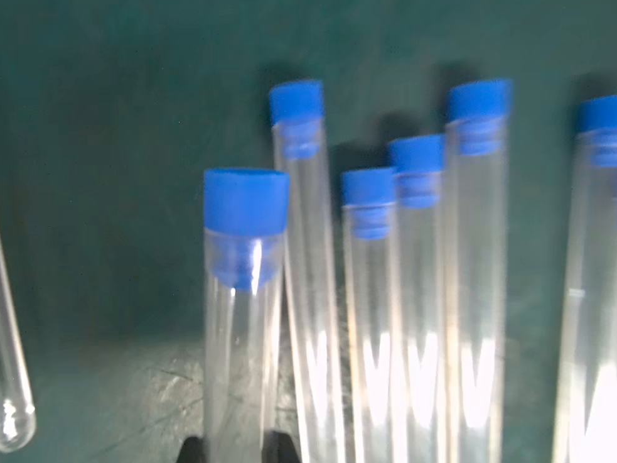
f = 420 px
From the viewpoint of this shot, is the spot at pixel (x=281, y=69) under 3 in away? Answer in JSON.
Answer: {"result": false}
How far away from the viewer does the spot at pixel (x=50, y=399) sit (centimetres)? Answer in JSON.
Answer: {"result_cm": 12.5}
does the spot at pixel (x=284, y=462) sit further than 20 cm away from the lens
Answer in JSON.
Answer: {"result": false}
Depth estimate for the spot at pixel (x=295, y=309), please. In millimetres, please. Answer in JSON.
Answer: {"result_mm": 139}
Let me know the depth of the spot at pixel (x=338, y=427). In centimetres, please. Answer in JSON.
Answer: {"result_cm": 14.6}
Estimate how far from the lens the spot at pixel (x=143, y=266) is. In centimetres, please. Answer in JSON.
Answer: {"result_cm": 12.7}
